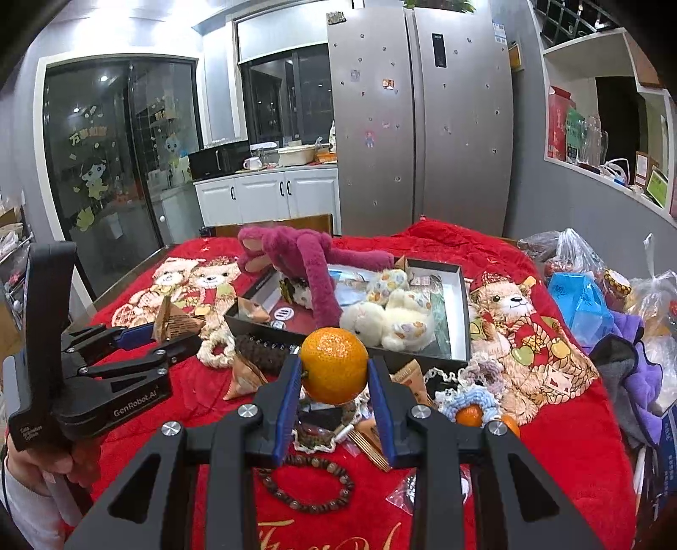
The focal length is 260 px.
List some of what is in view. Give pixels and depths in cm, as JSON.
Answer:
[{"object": "orange", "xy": [334, 366], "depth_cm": 11.4}]

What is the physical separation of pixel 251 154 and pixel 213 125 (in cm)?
57.1

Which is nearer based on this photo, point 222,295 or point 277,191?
point 222,295

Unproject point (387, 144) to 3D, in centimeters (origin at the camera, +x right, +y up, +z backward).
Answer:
(26.1, 70.5, -108.5)

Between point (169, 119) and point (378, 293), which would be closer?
point (378, 293)

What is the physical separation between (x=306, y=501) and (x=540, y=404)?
27.1 cm

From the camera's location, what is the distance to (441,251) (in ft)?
1.694

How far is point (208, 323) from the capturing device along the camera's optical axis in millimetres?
377

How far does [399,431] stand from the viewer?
6.7 cm

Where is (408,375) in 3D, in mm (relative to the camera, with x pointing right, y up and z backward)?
(69, -77, -224)

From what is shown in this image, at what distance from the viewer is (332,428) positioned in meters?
0.224

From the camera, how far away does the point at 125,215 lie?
160.8cm

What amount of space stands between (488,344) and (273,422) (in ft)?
1.059

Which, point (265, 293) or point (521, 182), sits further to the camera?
point (521, 182)

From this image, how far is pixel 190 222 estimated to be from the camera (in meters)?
2.125

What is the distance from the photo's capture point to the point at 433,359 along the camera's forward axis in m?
0.247

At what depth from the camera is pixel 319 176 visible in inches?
65.02

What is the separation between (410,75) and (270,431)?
134.9cm
